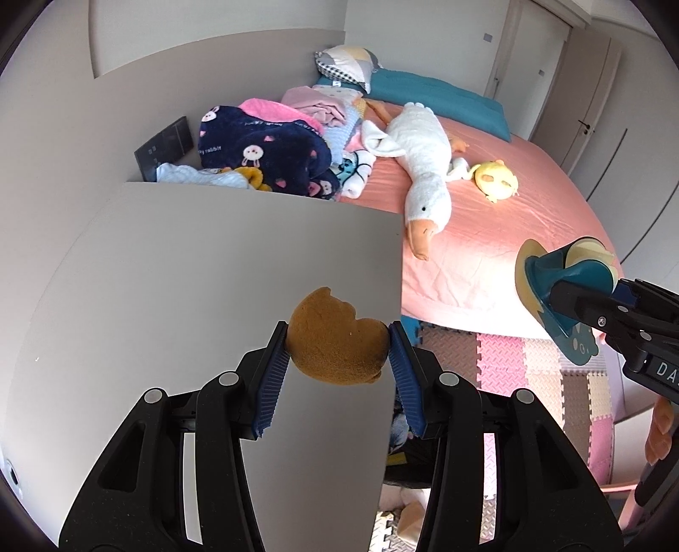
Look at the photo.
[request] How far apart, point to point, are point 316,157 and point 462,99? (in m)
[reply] 1.581 m
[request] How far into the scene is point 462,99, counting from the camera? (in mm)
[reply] 1384 mm
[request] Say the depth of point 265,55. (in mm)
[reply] 680 mm
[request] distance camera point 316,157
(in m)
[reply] 0.487 m
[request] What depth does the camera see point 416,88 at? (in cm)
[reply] 138.1 cm
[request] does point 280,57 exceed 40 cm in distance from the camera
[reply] Yes
